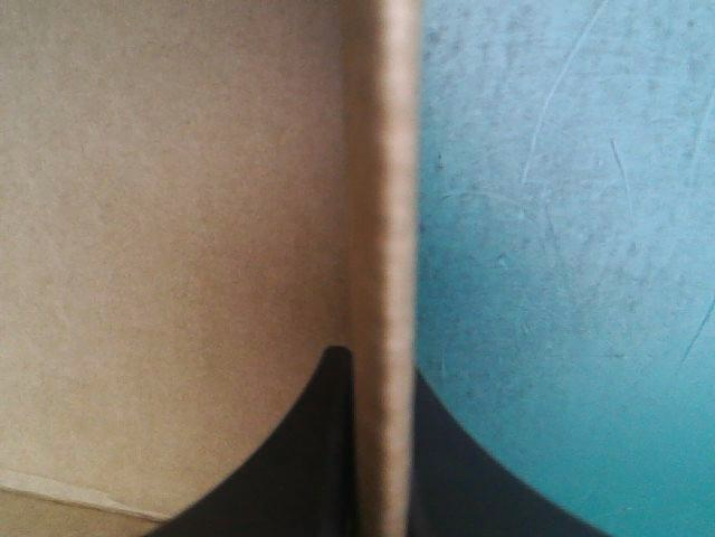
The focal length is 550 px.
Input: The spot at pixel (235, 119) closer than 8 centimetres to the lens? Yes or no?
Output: No.
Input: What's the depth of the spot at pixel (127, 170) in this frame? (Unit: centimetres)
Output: Close to 17.3 centimetres.
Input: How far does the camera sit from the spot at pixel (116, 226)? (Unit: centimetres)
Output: The depth is 17.7 centimetres.
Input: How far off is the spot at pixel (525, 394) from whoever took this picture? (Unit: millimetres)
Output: 188 millimetres from the camera.
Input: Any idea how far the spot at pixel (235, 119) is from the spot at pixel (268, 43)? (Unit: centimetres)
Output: ~2.4 centimetres
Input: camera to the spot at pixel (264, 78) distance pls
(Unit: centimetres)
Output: About 16.4 centimetres from the camera.
